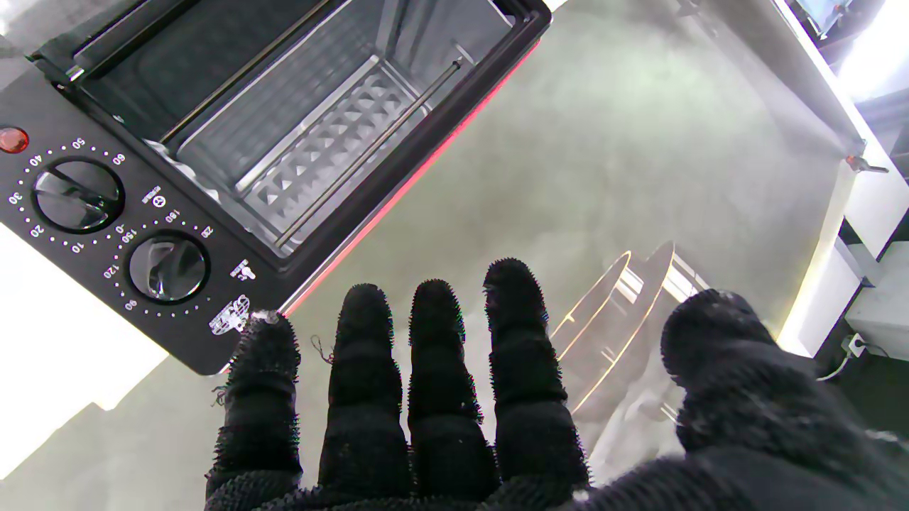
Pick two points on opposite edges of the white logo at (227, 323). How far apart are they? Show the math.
Physical span: about 2.4 cm
Endpoints: (216, 335), (249, 302)
Span in the image = sqrt((249 - 216)^2 + (335 - 302)^2) = 47 px
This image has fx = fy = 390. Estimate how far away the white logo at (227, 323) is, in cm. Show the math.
Depth = focal length * physical span / span in the image = 390 * 2.4 / 47 = 19.9 cm
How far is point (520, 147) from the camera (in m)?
0.77
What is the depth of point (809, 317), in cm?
189.1
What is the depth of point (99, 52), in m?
0.20
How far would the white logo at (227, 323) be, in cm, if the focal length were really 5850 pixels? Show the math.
Depth = focal length * physical span / span in the image = 5850 * 2.4 / 47 = 298.7 cm
